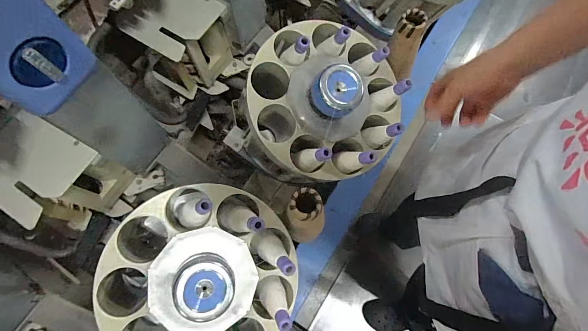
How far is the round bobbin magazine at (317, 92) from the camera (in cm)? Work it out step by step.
Endpoints: (245, 86), (411, 86)
Actual size ~ 26.0 cm
Apparent size = 411 - 245 = 166 px
Focal length ~ 320 px
Depth = focal length * actual size / apparent size = 320 * 26.0 / 166 = 50.1 cm
